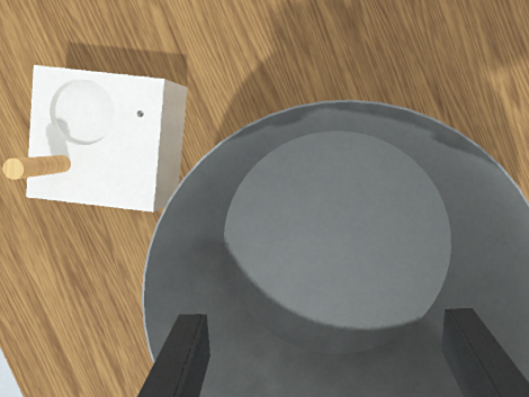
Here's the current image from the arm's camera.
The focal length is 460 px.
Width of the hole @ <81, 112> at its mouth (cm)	4.6 cm
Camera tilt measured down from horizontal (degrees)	80°
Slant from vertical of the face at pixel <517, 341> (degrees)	1°
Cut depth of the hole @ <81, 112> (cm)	0.7 cm
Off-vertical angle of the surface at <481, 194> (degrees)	4°
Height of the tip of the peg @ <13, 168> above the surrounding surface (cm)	5.1 cm
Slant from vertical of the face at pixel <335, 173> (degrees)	90°
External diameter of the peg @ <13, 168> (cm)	1.2 cm
